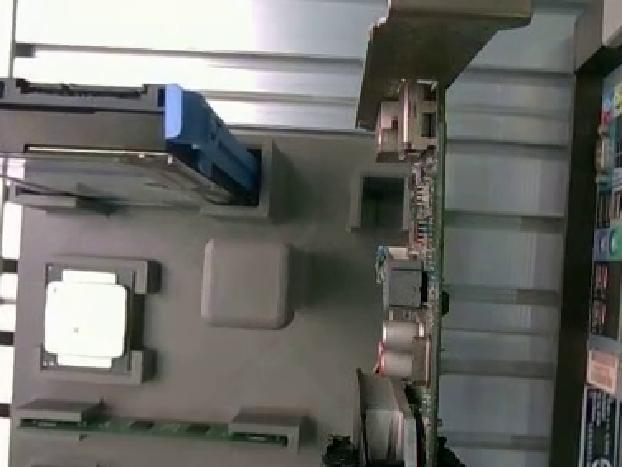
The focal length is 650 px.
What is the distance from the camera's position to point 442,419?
0.34 meters

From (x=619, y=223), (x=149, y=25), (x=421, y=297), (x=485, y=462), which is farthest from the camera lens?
(x=149, y=25)

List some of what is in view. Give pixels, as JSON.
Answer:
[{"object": "gpu", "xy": [424, 180]}]

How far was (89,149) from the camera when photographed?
208mm

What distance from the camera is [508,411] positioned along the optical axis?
34.1 cm

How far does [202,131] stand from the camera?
0.692ft

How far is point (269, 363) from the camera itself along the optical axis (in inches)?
13.75

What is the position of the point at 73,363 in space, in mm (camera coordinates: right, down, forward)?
(-123, 68, 343)

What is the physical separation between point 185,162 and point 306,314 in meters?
0.15

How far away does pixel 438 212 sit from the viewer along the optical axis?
13.5cm

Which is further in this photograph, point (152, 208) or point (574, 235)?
point (152, 208)

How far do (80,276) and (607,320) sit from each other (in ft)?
0.87

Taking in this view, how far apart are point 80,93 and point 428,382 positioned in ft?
0.47

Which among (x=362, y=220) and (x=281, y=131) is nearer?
(x=362, y=220)

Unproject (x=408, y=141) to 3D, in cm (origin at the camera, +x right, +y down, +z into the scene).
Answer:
(2.1, -2.0, 13.9)

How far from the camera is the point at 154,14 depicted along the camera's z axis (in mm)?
373

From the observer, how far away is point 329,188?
352 millimetres

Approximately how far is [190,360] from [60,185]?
11.7 cm
